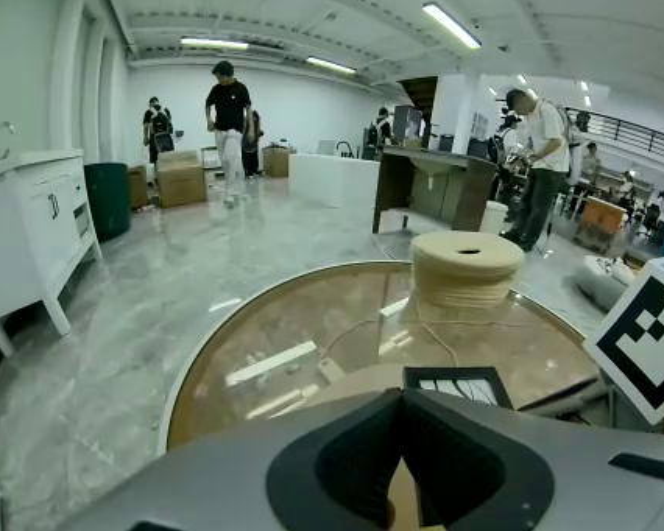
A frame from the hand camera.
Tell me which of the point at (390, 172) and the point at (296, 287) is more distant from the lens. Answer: the point at (390, 172)
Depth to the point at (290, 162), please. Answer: ~3.80 metres
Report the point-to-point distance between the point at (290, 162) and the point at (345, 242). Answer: ~2.52 metres
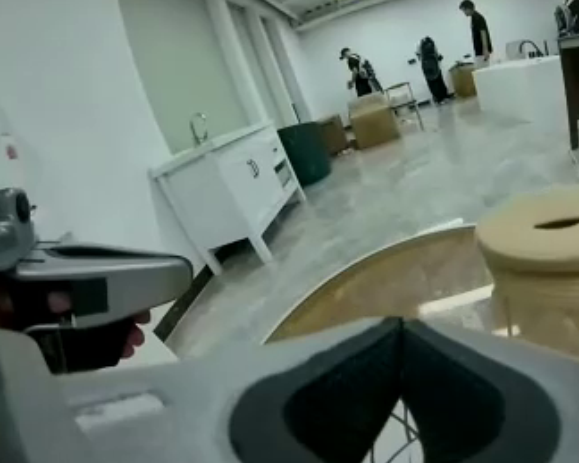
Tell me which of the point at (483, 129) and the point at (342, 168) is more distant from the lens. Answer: the point at (342, 168)
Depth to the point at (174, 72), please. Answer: ~2.27 metres
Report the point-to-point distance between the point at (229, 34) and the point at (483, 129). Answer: ~3.19 metres
